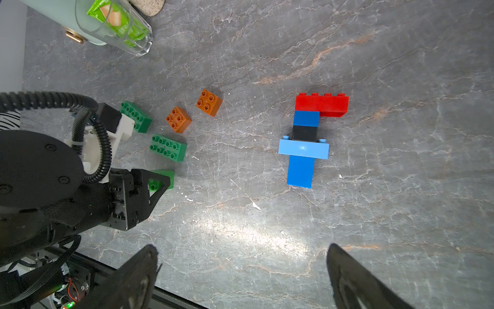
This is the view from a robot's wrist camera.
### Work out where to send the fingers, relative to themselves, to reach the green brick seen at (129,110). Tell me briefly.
222 mm left, 9 mm up and 271 mm forward, gripper frame.

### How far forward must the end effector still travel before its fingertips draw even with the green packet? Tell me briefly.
Looks like 318 mm.

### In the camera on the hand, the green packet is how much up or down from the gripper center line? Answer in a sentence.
I'd say 135 mm up.

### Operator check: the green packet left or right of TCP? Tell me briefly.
Looks like left.

